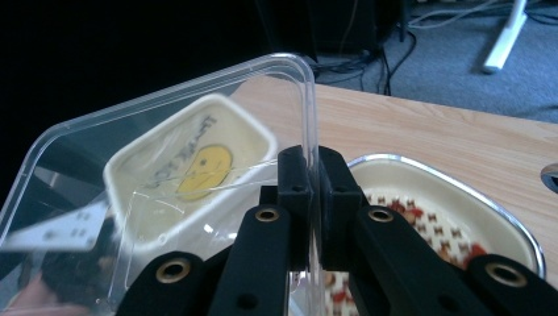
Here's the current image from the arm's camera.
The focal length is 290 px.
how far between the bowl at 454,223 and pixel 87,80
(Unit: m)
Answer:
around 1.29 m
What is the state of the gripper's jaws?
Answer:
Closed on an object
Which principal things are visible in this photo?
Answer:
A clear plastic container or lid, a pale tub with a yellow smiley face, a cream dish with a shiny rim, a wooden surface, cables and black gripper fingers are visible.
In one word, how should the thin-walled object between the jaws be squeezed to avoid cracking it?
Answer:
Gently
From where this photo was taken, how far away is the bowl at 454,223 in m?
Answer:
around 0.21 m
